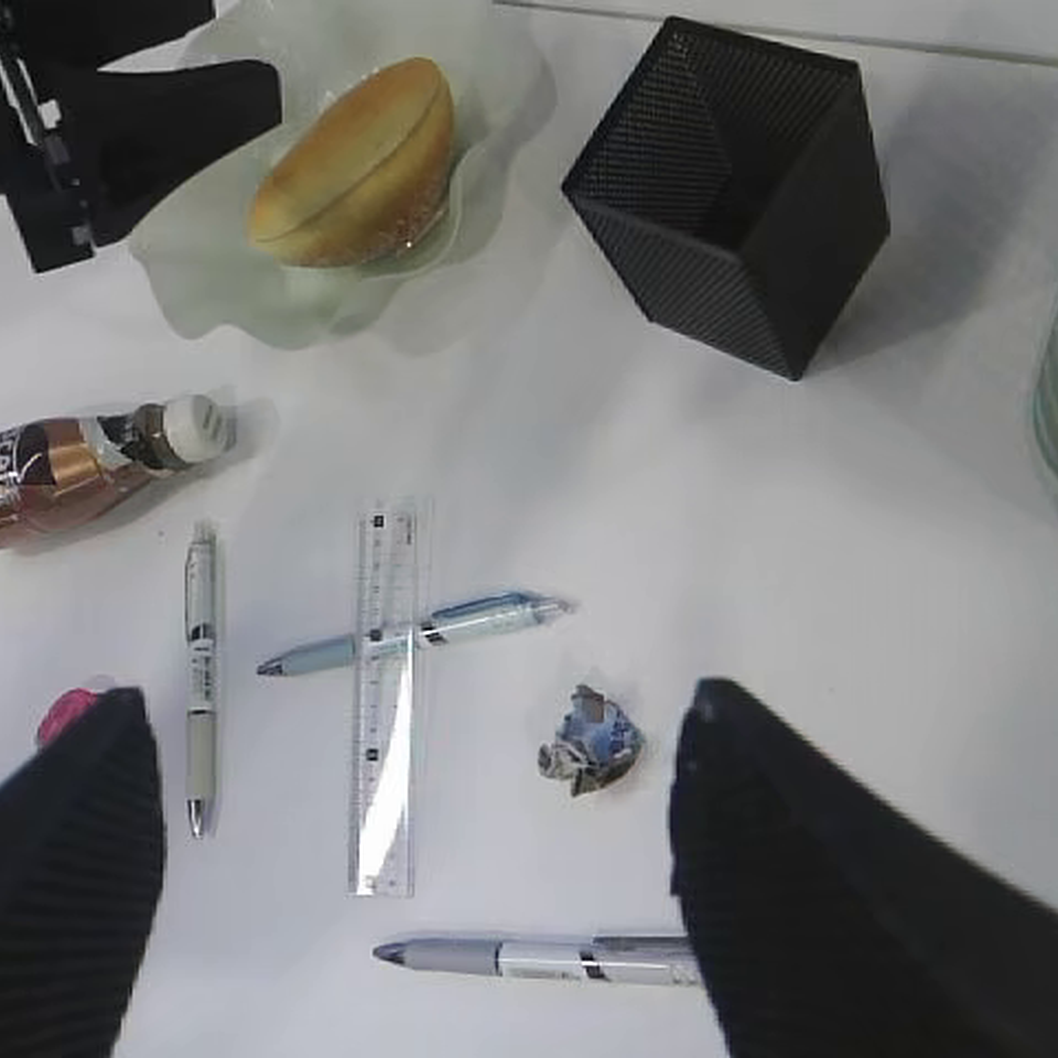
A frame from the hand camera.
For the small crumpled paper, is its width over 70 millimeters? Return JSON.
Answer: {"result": false}
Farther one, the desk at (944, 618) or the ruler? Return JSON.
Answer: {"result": "ruler"}
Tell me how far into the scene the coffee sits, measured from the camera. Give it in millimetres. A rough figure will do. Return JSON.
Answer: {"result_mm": 552}
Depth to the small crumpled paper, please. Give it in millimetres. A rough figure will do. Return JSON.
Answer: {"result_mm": 411}
